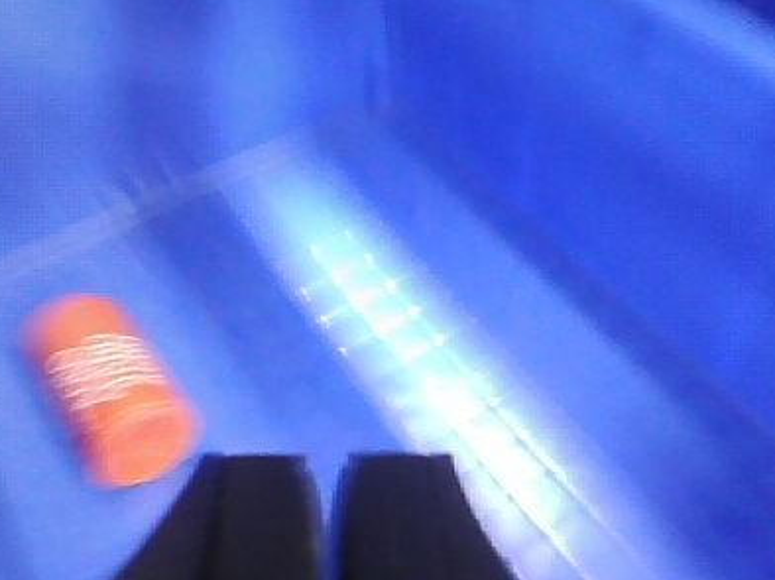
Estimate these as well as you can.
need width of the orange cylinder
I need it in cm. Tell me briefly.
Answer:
Something like 4.9 cm.
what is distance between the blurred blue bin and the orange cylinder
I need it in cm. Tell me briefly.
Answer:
About 24.6 cm.
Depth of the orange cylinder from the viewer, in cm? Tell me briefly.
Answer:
Its depth is about 42.6 cm.
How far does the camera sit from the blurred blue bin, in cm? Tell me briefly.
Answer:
Depth: 41.6 cm.
